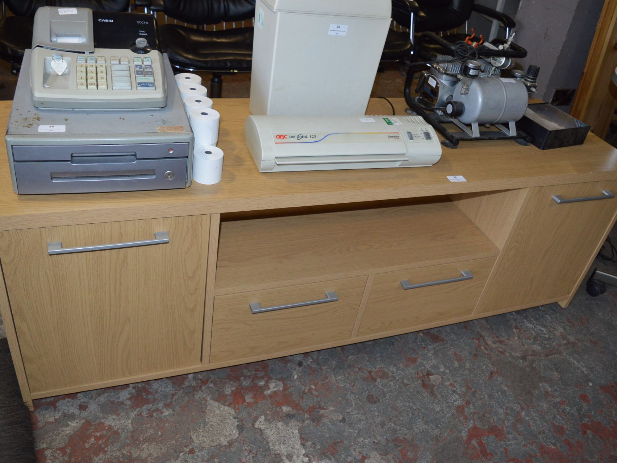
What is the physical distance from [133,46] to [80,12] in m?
0.16

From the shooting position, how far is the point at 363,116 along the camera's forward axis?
4.72 feet

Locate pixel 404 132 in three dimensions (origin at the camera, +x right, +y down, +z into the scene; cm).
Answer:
(26, -26, 139)

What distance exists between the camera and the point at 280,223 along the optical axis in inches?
64.1

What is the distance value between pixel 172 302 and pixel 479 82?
1.05 meters

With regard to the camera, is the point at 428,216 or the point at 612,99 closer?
the point at 428,216

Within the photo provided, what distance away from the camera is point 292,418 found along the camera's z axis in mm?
1521

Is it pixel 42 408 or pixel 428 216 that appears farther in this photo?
pixel 428 216

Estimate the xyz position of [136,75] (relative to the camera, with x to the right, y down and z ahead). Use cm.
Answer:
(-38, -34, 116)

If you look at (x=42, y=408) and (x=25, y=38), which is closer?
(x=42, y=408)

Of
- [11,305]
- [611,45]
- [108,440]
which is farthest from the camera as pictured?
[611,45]

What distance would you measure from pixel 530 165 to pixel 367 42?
606mm

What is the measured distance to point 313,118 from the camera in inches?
53.4

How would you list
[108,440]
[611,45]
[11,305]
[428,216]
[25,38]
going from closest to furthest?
[11,305]
[108,440]
[428,216]
[25,38]
[611,45]

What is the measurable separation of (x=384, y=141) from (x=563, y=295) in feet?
3.75

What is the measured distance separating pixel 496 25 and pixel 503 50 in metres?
2.04

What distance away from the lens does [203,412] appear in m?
1.50

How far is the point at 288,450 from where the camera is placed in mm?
1441

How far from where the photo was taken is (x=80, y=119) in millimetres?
1079

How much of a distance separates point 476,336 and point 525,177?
66 cm

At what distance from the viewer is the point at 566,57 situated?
2985 mm

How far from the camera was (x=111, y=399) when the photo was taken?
4.94ft

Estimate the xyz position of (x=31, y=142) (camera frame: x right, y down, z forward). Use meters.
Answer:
(-0.52, -0.17, 0.99)
